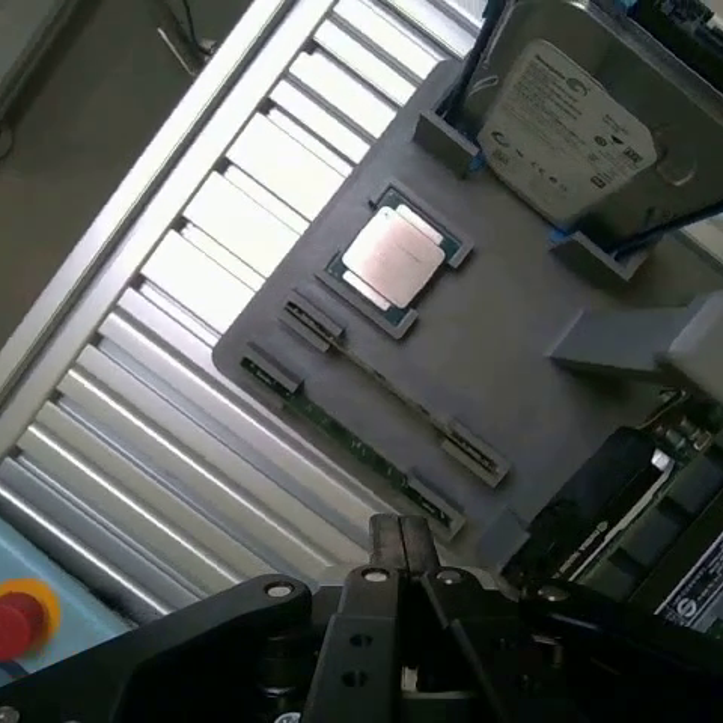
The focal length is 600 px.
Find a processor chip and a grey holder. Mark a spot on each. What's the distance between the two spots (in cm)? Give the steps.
Processor chip: at (390, 256), depth ≈ 30.3 cm
Grey holder: at (434, 134), depth ≈ 28.7 cm
Difference in the image plane ≈ 6.0 cm
Depth difference = 30.3 − 28.7 = 1.6 cm
Distance = √(difference in the image plane² + depth difference²) = √(6.0² + 1.6²) = 6.2 cm
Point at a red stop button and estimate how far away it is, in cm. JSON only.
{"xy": [9, 624], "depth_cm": 27.7}
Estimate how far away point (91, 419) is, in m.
0.339
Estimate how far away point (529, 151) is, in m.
0.260
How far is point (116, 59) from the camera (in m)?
1.137
